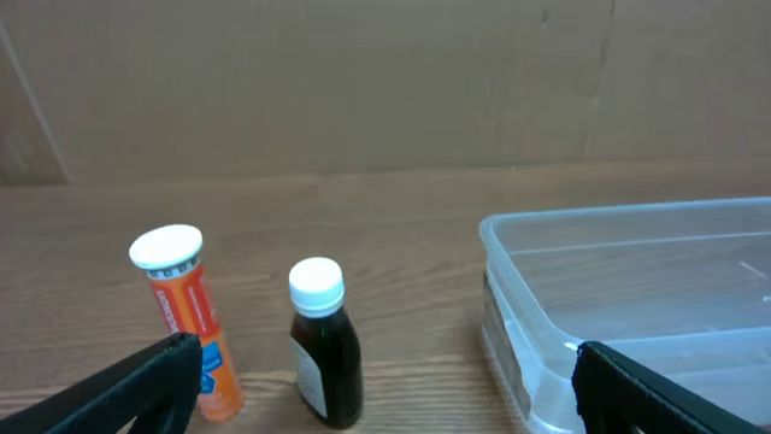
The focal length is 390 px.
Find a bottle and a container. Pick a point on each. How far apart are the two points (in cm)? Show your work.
Bottle: at (325, 341), depth ≈ 22.0 cm
Container: at (641, 277), depth ≈ 33.7 cm
Gap in the image plane ≈ 25.6 cm
Depth gap = 33.7 − 22.0 = 11.7 cm
Total distance = √(gap in the image plane² + depth gap²) = √(25.6² + 11.7²) = 28.1 cm
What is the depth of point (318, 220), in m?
0.486
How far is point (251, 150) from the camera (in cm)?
58.5
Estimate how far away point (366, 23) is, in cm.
51.9
